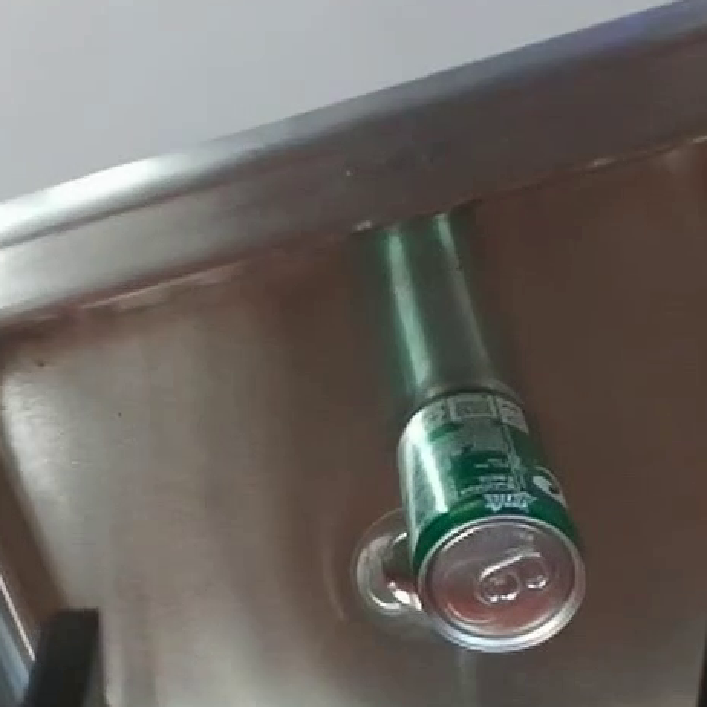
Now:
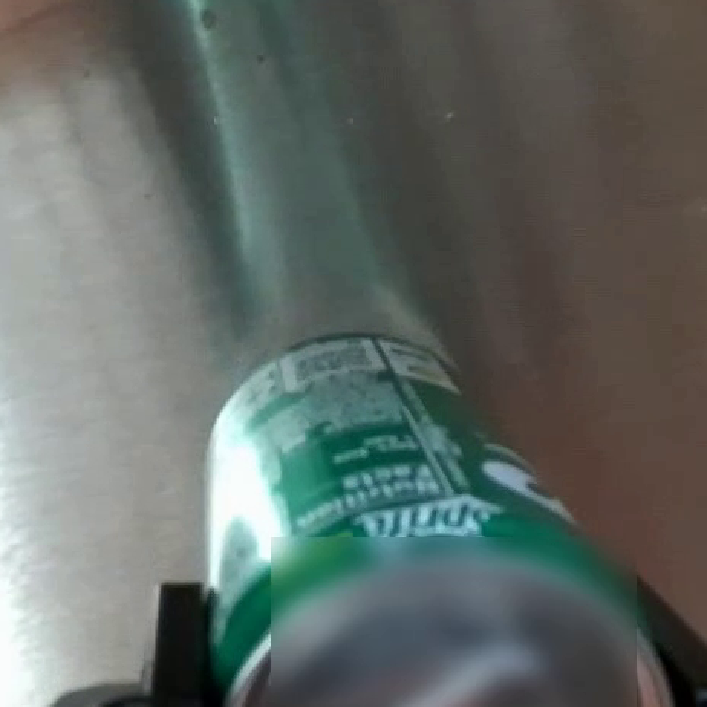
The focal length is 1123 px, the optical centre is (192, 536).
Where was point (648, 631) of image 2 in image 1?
moved
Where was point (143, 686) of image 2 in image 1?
on the gripper
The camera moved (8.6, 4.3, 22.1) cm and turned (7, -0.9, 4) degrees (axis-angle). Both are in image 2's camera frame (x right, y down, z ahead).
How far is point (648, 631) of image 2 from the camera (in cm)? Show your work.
Same point in image 1: it moved, so can't triangulate
Depth by eye ≈ 13.8 cm
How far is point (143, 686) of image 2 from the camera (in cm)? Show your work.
Same point in image 1: it moves with the camera, so can't triangulate
Depth by eye ≈ 13.6 cm
